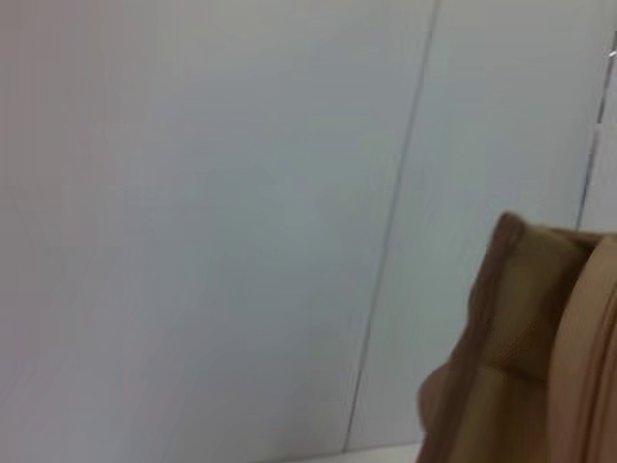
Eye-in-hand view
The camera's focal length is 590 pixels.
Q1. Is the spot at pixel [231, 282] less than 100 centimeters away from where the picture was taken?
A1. Yes

